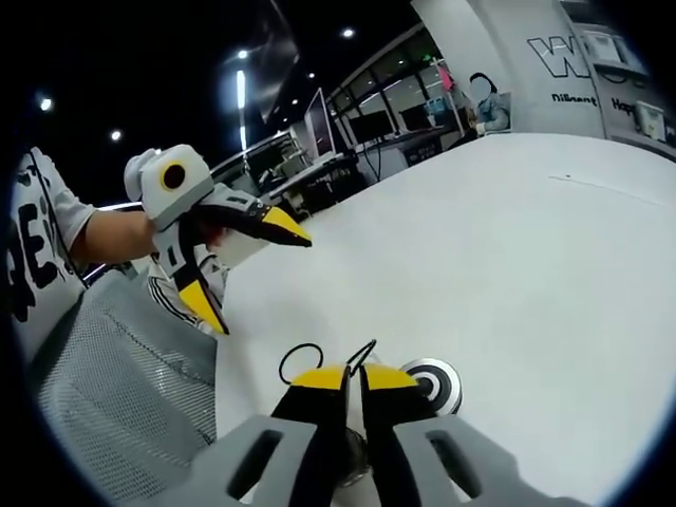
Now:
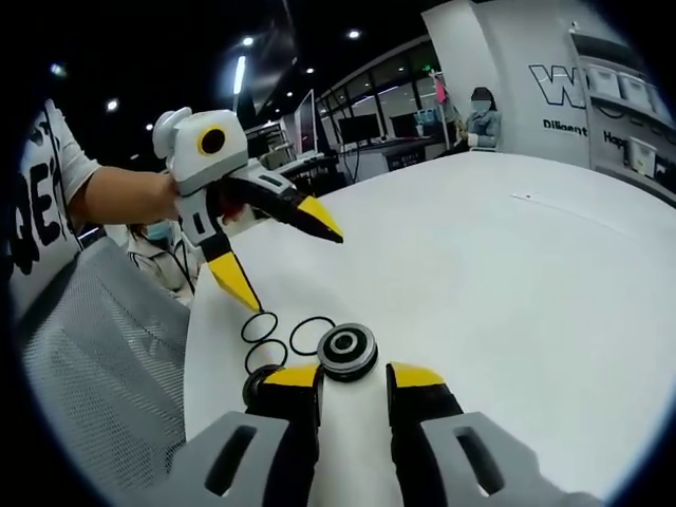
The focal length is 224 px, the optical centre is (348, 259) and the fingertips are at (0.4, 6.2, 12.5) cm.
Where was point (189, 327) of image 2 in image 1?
[216, 360]
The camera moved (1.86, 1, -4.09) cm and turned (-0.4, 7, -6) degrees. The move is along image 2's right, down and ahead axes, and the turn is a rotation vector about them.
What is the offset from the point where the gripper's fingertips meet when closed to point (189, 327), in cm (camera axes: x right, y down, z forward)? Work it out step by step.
In image 1: (216, 360)
Lens distortion: too large to triangulate
Estimated depth ≈ 23.7 cm
Right of the camera ≈ -21.5 cm
Down from the camera ≈ 9.3 cm
From the fingertips = (right, down, depth) - fingertips = (-21.5, 9.3, 23.7) - (0.4, 6.2, 12.5) = (-21.9, 3.1, 11.2) cm
If I closed now, would that point be between the fingertips? no
